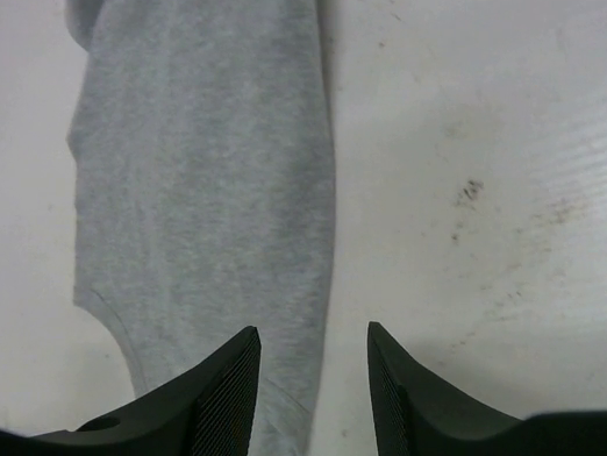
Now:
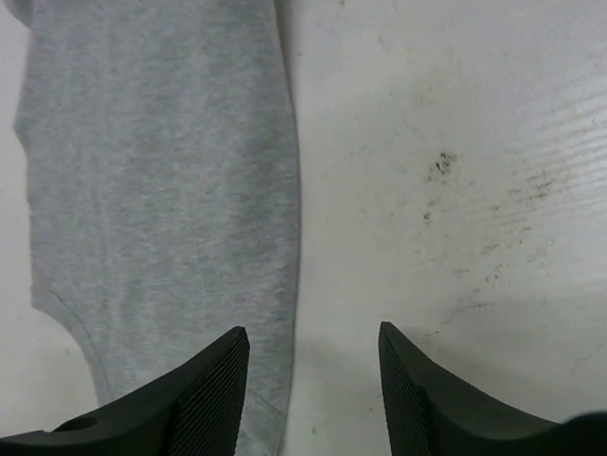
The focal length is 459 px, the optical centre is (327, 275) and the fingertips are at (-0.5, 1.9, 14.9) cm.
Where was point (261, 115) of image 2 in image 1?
[304, 140]
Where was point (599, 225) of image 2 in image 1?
out of view
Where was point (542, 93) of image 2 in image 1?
[562, 130]
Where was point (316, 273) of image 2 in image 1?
[348, 285]
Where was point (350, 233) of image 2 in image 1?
[382, 249]
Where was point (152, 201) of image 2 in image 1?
[197, 213]
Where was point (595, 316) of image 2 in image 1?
out of view
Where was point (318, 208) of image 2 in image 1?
[352, 226]
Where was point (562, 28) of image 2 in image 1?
[580, 73]
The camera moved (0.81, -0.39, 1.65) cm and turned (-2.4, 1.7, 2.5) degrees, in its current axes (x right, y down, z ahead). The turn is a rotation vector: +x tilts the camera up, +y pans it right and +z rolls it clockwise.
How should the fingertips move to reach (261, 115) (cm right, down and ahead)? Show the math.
Match in image 1: (304, 140)
Lens distortion: small
Corrected for the turn = (304, 140) rotated by (2.4, -1.7, -2.5) degrees = (284, 120)
Shift in x = 284 - 261 = 23 px
Pixels from centre = 284 - 327 = -43 px
Depth = (focal length * move right - pixels from centre * move ahead) / shift = (459 * 0.81 - (-43) * 1.65) / 23 = (371.79 - (-70.95)) / 23 = 442.74 / 23 = 19.2 cm
Right of the camera = (x - centre x) * depth / focal length = (261 - 327) * 19.2 / 459 = -2.8 cm
Down from the camera = (y - centre y) * depth / focal length = (115 - 275) * 19.2 / 459 = -6.7 cm
From the fingertips = (right, down, depth) - fingertips = (-2.8, -6.7, 19.2) - (-0.5, 1.9, 14.9) = (-2.3, -8.6, 4.3) cm
Would closing now pinch that exact spot? no
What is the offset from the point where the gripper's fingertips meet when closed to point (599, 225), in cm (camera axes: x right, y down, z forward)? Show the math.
Match in image 1: out of view, so can't triangulate
Depth by eye: about 13.1 cm
Right of the camera = (x - centre x) * depth / focal length = (599 - 327) * 13.1 / 459 = 7.8 cm
Down from the camera = (y - centre y) * depth / focal length = (225 - 275) * 13.1 / 459 = -1.4 cm
From the fingertips = (right, down, depth) - fingertips = (7.8, -1.4, 13.1) - (-0.5, 1.9, 14.9) = (8.3, -3.3, -1.8) cm
Would closing now pinch that exact spot? no
